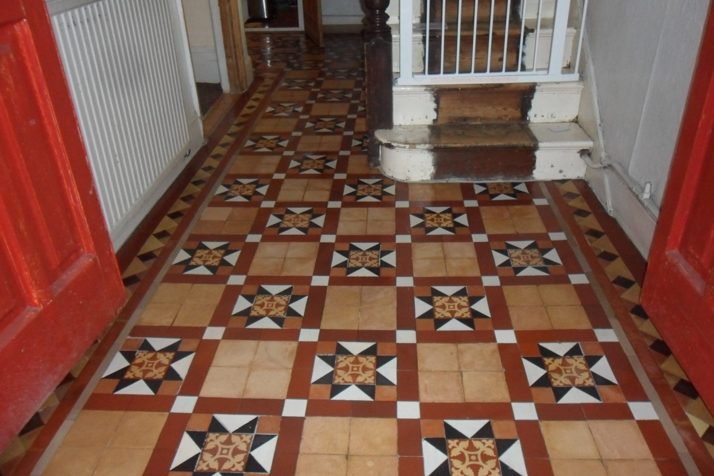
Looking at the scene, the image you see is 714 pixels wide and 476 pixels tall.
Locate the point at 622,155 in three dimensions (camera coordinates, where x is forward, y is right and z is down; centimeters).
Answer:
(269, 123, -38)

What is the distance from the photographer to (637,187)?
248 centimetres

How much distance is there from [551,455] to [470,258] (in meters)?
1.02

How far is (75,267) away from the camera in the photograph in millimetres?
1625

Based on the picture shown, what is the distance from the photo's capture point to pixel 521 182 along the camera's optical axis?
123 inches

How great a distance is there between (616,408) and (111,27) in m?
2.41

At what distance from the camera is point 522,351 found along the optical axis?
2033 mm

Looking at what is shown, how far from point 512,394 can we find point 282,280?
105cm

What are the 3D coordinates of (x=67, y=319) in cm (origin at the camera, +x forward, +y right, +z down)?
(158, -78, 22)

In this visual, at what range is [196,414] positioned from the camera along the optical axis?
184 cm

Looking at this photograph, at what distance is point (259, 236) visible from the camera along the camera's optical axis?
2758 millimetres

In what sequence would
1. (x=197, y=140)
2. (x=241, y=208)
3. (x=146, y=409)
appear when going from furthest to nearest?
(x=197, y=140) → (x=241, y=208) → (x=146, y=409)

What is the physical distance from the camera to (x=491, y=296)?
230 centimetres

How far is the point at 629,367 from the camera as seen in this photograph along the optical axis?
1.95 meters

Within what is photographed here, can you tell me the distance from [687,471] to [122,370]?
5.84ft

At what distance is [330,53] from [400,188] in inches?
119

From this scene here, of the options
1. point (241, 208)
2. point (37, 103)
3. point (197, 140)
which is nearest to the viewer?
point (37, 103)

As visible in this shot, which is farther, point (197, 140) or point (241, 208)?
point (197, 140)

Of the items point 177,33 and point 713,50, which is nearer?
point 713,50

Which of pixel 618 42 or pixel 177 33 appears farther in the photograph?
pixel 177 33

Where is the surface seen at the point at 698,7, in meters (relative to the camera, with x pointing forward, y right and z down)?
(2.07, 1.21, -0.82)

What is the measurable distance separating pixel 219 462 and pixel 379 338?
27.9 inches

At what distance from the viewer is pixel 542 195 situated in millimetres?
3012
